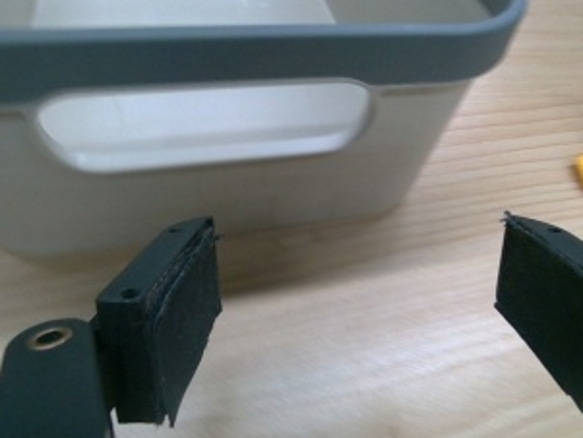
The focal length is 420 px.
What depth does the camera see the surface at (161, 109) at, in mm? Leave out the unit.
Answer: 214
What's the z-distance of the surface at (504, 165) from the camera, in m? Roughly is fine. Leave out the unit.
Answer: 0.21
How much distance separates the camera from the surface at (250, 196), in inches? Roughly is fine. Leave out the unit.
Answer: 6
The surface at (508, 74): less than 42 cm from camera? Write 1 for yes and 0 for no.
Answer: 1
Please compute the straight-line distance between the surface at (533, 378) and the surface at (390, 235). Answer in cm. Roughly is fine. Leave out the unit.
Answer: 8
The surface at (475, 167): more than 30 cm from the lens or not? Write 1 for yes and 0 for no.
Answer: 0
